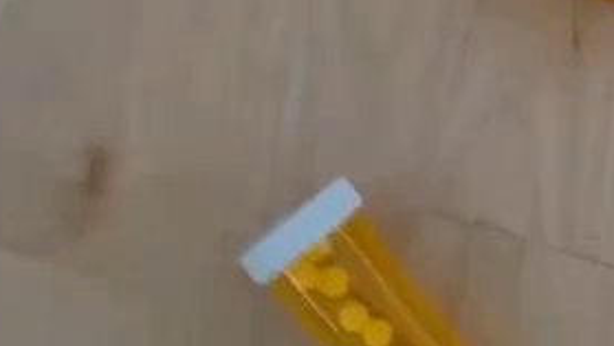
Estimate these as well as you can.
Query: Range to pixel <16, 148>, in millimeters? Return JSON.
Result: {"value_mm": 161}
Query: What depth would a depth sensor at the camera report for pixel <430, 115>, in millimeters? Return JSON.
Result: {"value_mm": 156}
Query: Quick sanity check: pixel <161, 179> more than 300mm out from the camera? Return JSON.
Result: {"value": false}
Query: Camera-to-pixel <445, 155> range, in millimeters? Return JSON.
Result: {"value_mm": 155}
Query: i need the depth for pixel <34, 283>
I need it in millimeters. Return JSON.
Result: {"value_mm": 159}
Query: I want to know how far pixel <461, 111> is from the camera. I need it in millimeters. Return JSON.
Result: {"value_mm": 155}
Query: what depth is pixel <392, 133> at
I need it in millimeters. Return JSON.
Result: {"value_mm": 156}
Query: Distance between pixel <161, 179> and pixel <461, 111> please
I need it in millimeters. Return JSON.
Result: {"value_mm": 66}
